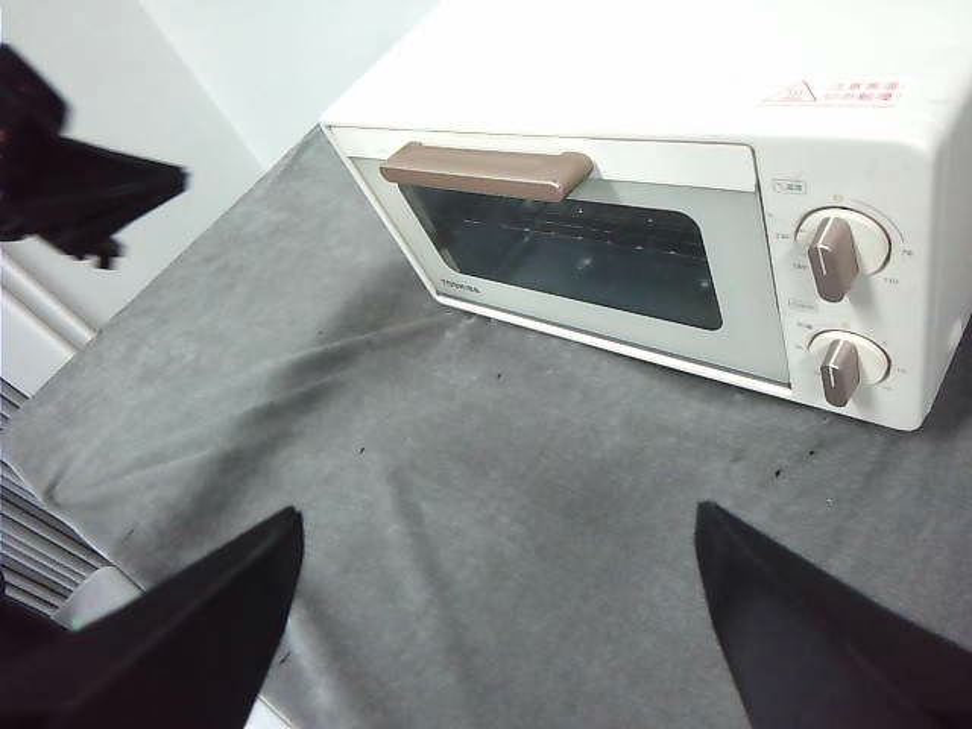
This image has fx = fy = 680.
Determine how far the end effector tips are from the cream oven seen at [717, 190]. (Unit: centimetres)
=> ~22.7 centimetres
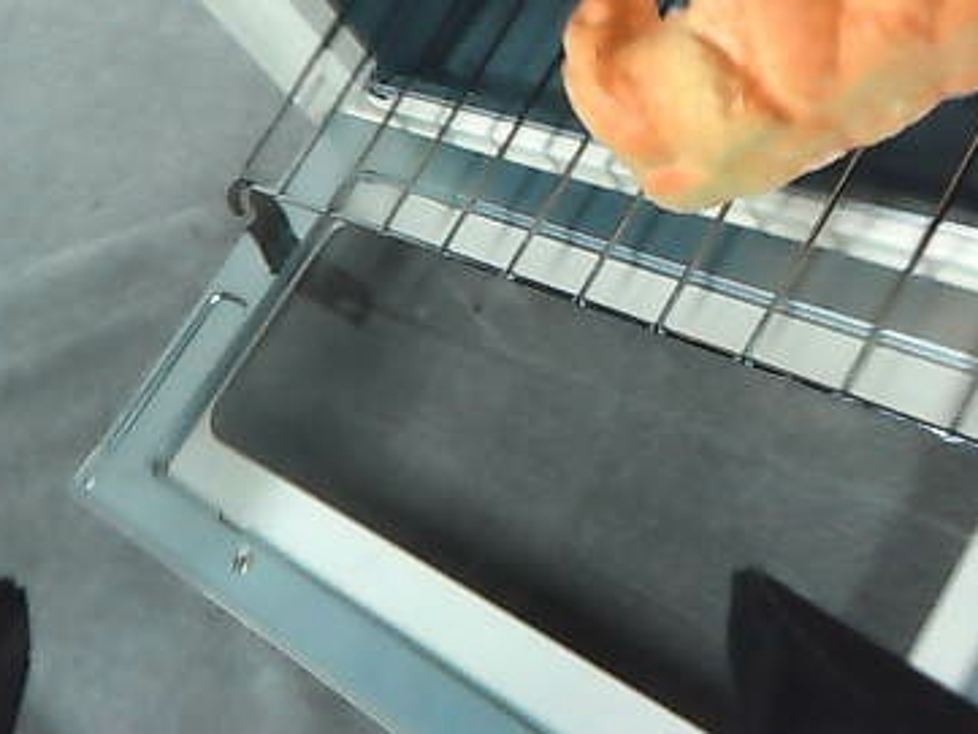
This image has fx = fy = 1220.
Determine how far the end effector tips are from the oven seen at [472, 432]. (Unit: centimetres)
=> ~26.8 centimetres
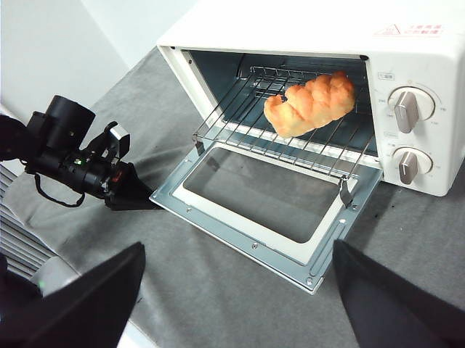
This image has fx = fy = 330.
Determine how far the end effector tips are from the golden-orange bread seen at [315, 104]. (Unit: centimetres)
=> ~28.8 centimetres
